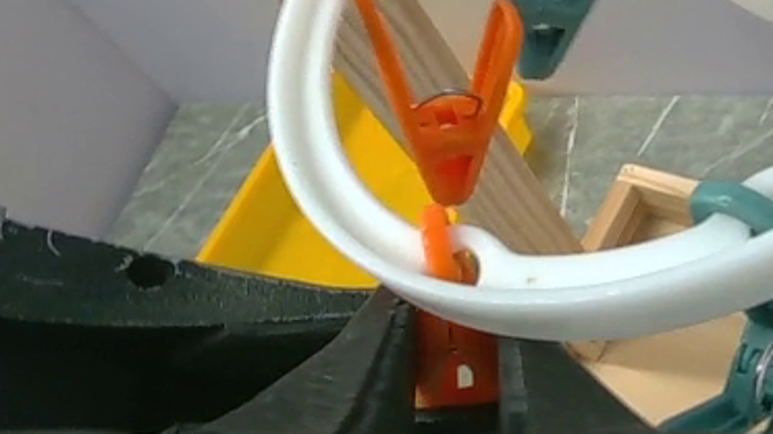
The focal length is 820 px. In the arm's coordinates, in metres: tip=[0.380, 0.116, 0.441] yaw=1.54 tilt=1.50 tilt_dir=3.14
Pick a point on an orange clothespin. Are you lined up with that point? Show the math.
Orange clothespin: pixel (462, 133)
Spot straight below the gripper: (460, 292)
Offset right in the image ≈ -0.002 m
Offset up in the image ≈ 0.041 m
Image right, in the arm's axes = (cos(yaw), sin(yaw)) = (cos(1.54), sin(1.54)) = (0.031, 1.000)
Image up, in the arm's axes = (-sin(yaw), cos(yaw)) = (-1.000, 0.031)
Move = offset right × image right + offset up × image up = -0.002 × (0.031, 1.000) + 0.041 × (-1.000, 0.031) = (-0.041, -0.001) m
Target = tip + move = (0.380, 0.116) + (-0.041, -0.001) = (0.339, 0.115) m
Length of the move = √((-0.041)² + (-0.001)²) = 0.041 m
Lined up (within 0.02 m)? 0.041 ≥ 0.02, so no
